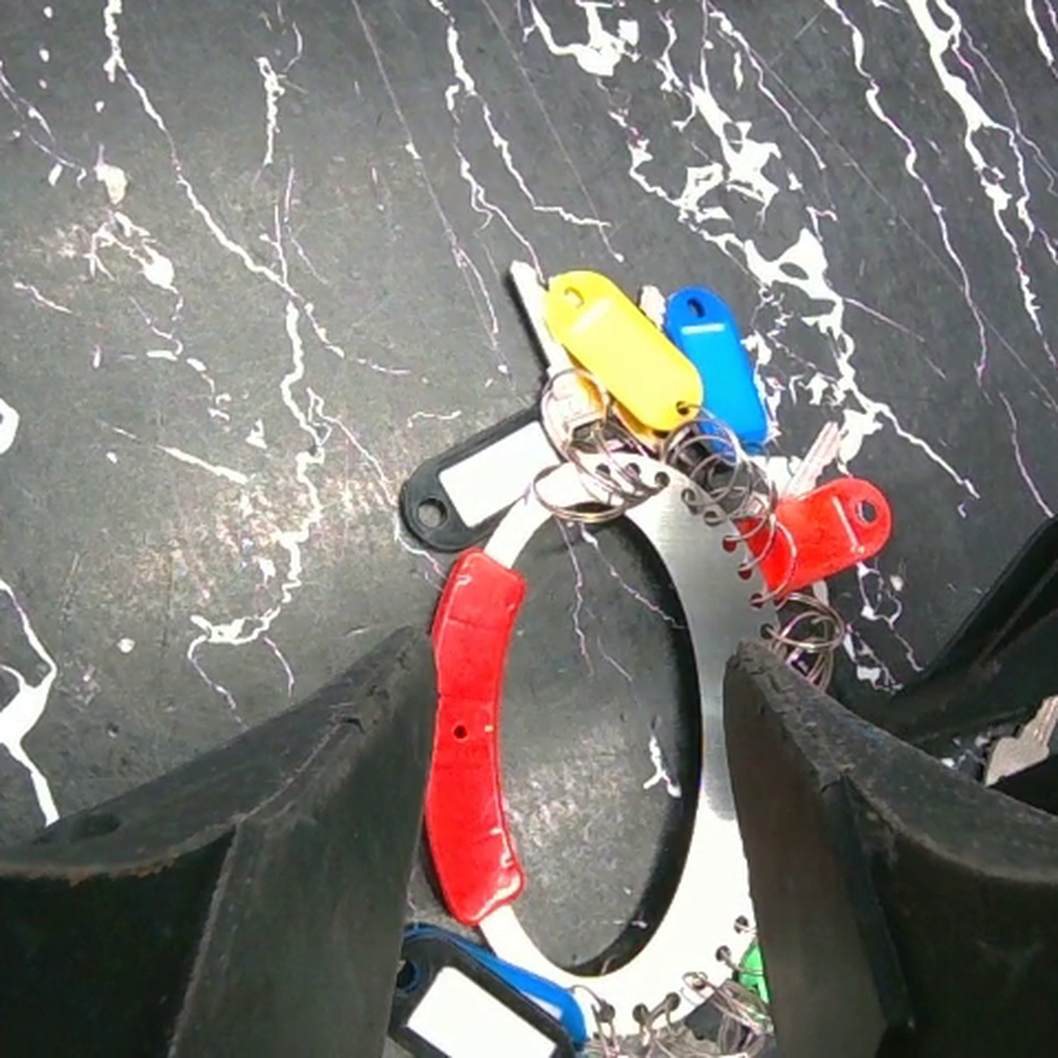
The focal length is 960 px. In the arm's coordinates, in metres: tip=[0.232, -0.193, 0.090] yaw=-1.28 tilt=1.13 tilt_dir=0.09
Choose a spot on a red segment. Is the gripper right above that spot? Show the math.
Red segment: at (468, 838)
Spot straight below the gripper: (451, 677)
Offset right in the image ≈ 0.005 m
Offset up in the image ≈ -0.035 m
Image right, in the arm's axes = (cos(yaw), sin(yaw)) = (cos(-1.28), sin(-1.28)) = (0.287, -0.958)
Image up, in the arm's axes = (-sin(yaw), cos(yaw)) = (0.958, 0.287)
Move = offset right × image right + offset up × image up = 0.005 × (0.287, -0.958) + (-0.035) × (0.958, 0.287) = (-0.032, -0.015) m
Target = tip + move = (0.232, -0.193) + (-0.032, -0.015) = (0.200, -0.208) m
Length of the move = √((-0.032)² + (-0.015)²) = 0.035 m
Lined up (within 0.02 m)? 0.035 ≥ 0.02, so no
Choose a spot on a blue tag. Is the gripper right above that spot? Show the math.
Blue tag: at (702, 329)
Spot straight below the gripper: (451, 677)
Offset right in the image ≈ 0.060 m
Offset up in the image ≈ 0.090 m
Image right, in the arm's axes = (cos(yaw), sin(yaw)) = (cos(-1.28), sin(-1.28)) = (0.287, -0.958)
Image up, in the arm's axes = (-sin(yaw), cos(yaw)) = (0.958, 0.287)
Move = offset right × image right + offset up × image up = 0.060 × (0.287, -0.958) + 0.090 × (0.958, 0.287) = (0.103, -0.032) m
Target = tip + move = (0.232, -0.193) + (0.103, -0.032) = (0.335, -0.225) m
Length of the move = √(0.103² + (-0.032)²) = 0.108 m
Lined up (within 0.02 m)? 0.108 ≥ 0.02, so no
